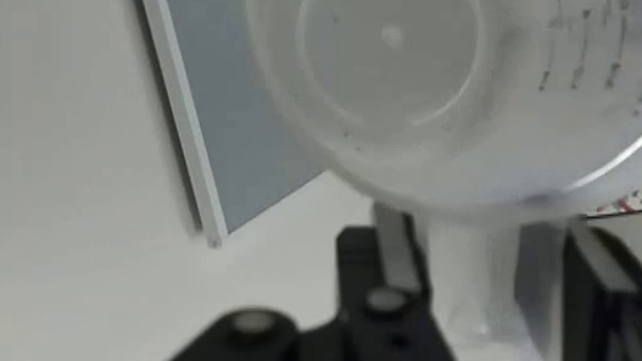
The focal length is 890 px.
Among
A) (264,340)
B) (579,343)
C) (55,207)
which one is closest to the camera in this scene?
(264,340)

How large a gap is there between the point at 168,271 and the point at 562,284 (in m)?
1.165

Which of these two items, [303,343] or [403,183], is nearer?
[303,343]

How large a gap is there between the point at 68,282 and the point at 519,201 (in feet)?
3.351

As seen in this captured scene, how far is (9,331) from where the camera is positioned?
3.334 feet

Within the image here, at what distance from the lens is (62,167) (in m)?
1.122

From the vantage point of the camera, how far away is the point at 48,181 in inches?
43.22

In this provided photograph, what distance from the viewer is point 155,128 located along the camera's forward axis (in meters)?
1.299

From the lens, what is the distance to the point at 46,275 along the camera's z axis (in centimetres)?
107.6

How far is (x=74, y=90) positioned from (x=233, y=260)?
0.417 meters

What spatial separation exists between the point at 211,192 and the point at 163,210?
0.431 feet

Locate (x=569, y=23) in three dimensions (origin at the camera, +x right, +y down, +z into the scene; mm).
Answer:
(48, -30, 173)

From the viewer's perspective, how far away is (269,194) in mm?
1610

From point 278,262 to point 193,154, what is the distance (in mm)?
283

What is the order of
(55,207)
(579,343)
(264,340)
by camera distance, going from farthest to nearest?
(55,207) → (579,343) → (264,340)

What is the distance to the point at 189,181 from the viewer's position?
135.9 cm

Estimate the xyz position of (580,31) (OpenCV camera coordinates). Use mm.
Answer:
(50, -29, 172)

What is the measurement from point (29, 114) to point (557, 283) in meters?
1.005

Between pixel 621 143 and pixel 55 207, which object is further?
pixel 55 207

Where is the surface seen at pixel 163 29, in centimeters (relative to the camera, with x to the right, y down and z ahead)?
(-24.3, -23.3, 137.1)

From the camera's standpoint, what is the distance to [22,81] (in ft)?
3.541

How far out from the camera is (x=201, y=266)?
1.363 meters
